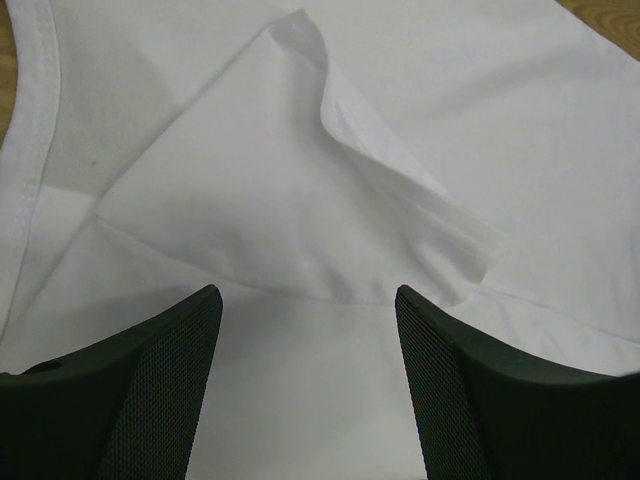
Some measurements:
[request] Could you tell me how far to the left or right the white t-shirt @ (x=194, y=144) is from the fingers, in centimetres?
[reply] Close to 4.9 centimetres to the left.
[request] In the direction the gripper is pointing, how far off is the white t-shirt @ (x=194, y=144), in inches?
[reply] Something like 2.4 inches.
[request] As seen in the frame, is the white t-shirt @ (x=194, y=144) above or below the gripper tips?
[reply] In the frame, the white t-shirt @ (x=194, y=144) is above the gripper tips.
